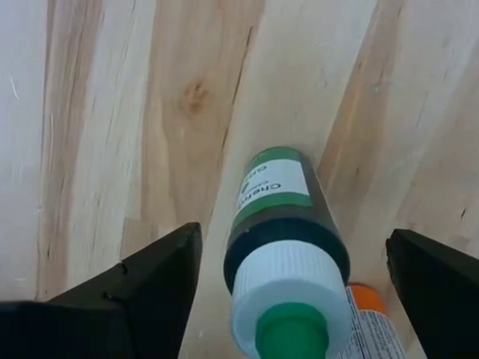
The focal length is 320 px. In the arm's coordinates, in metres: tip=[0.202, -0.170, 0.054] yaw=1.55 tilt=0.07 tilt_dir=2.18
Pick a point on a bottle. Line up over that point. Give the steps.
Bottle: pixel (286, 262)
Spot straight below the gripper: (298, 239)
Error right in the picture ~ -0.007 m
Error up in the picture ~ 0.014 m (measured parallel to the ground, though from here the point appears below the landing spot)
Picture right, in the arm's axes = (cos(yaw), sin(yaw)) = (cos(1.55), sin(1.55)) = (0.021, 1.000)
Picture up, in the arm's axes = (-sin(yaw), cos(yaw)) = (-1.000, 0.021)
Move = error right * picture right + error up * picture up = -0.007 * (0.021, 1.000) + 0.014 * (-1.000, 0.021) = (-0.014, -0.007) m
Goal = tip + move = (0.202, -0.170) + (-0.014, -0.007) = (0.188, -0.177) m
Length of the move = sqrt((-0.014)**2 + (-0.007)**2) = 0.016 m
Lined up before the move (within 0.02 m)? 0.016 < 0.02, so yes
